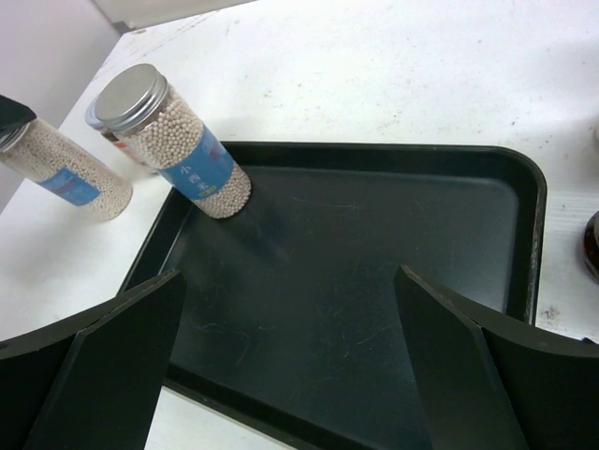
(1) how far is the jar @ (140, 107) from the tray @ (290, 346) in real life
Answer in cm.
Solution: 21.0 cm.
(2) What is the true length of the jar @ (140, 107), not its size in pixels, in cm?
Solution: 15.6 cm.
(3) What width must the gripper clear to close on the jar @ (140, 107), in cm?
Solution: 5.6 cm.
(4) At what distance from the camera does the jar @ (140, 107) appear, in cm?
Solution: 26.0 cm.
